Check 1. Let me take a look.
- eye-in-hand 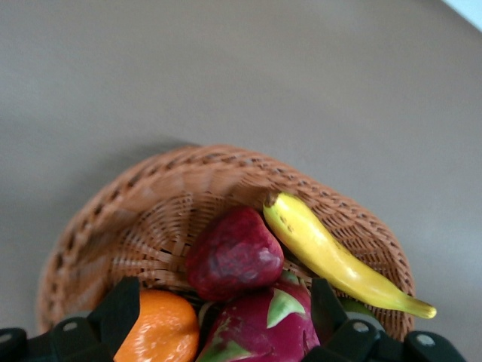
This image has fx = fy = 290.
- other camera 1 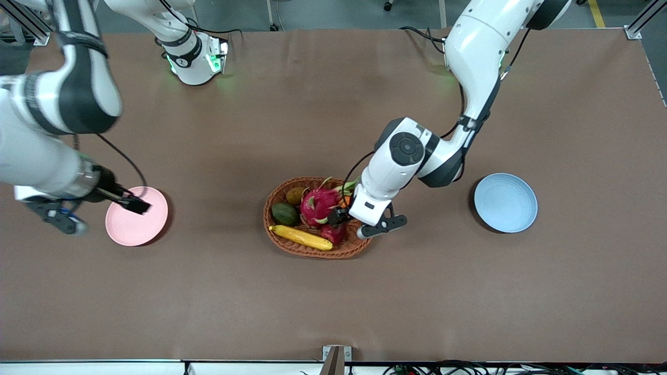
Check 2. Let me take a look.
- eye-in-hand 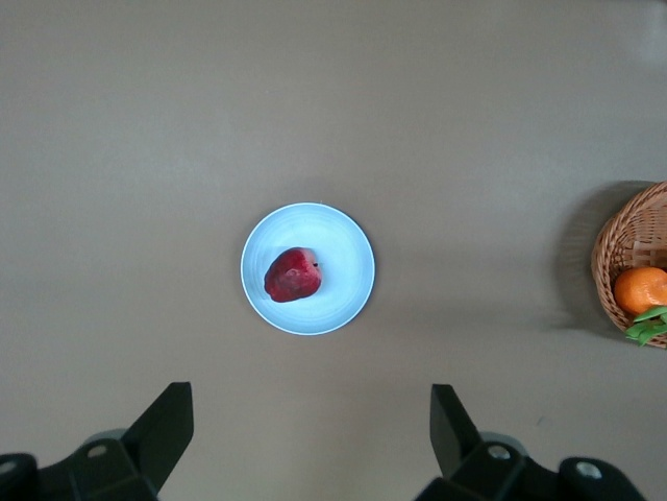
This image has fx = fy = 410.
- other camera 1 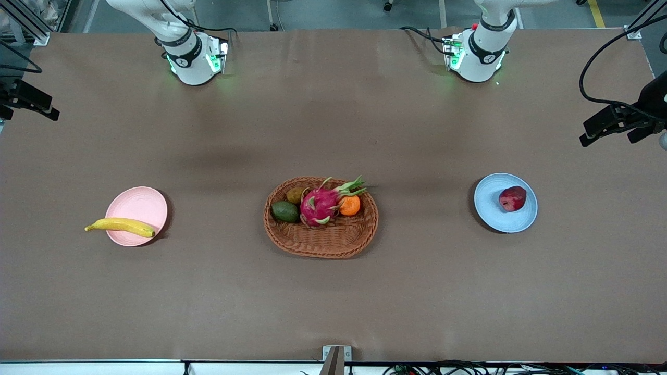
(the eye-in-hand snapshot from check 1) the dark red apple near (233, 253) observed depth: 21.9 centimeters
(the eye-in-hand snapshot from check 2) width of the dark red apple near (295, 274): 7.9 centimeters
